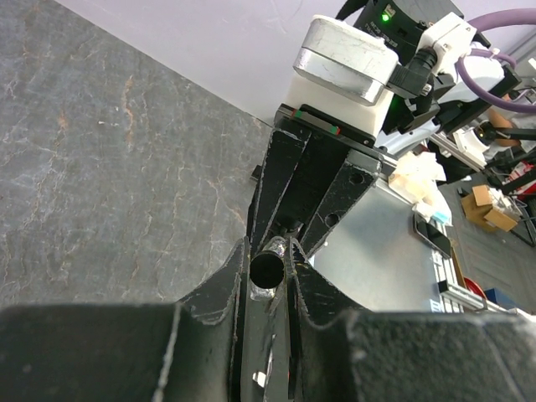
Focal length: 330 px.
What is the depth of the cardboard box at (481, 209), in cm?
289.1
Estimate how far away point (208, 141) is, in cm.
66.8
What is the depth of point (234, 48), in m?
0.712
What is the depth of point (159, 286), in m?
0.472
